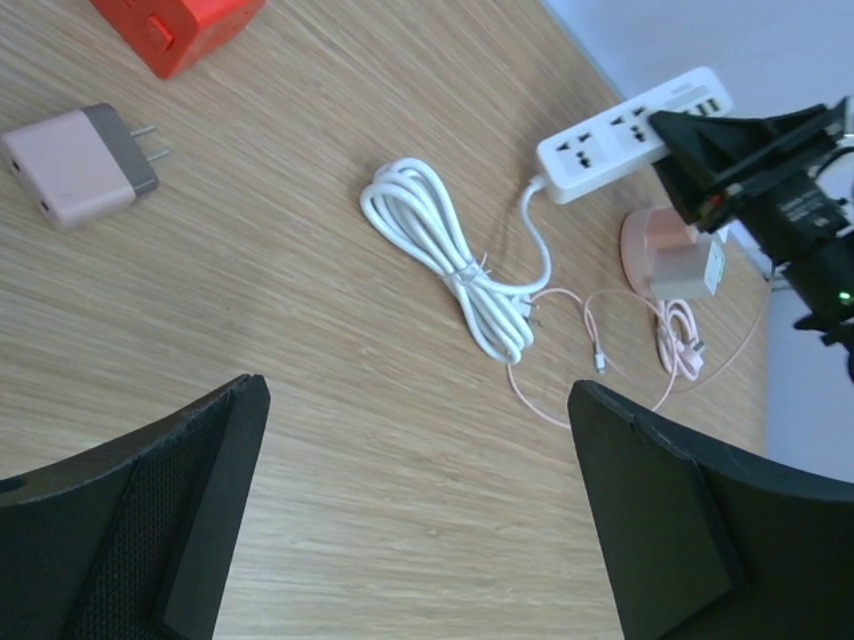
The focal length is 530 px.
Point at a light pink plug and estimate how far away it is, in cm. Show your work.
Position in the image: (80, 163)
Endpoints: (69, 113), (106, 215)
Apparent size = √((106 − 69)² + (215 − 113)²) = 109 px
True size ≈ 4.3 cm
Depth = focal length × true size / apparent size = 530 × 4.3 / 109 = 20.9 cm
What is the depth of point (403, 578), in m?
0.341
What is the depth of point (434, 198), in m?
0.334
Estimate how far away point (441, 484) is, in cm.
37.0
